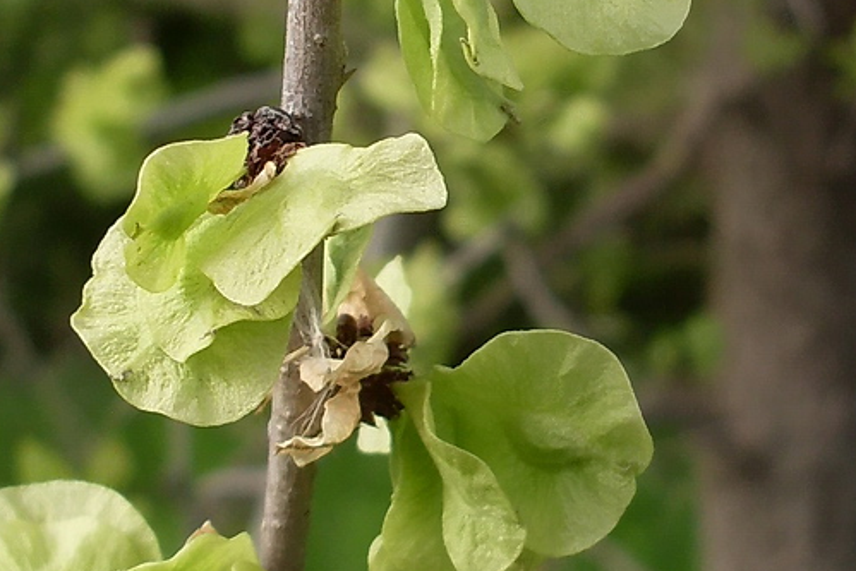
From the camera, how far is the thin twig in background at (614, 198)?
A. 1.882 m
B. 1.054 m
A
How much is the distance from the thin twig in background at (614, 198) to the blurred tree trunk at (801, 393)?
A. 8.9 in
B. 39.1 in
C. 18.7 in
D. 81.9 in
A
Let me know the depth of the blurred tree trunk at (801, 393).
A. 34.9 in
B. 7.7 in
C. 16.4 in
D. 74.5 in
D
